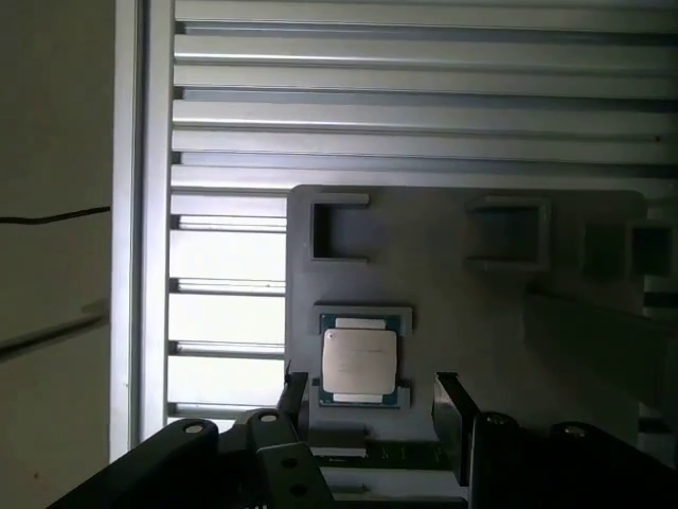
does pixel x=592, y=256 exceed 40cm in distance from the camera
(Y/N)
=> N
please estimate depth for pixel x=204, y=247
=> 26.1cm
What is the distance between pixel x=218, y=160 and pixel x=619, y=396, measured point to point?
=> 28.8cm
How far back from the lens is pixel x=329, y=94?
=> 25.7cm
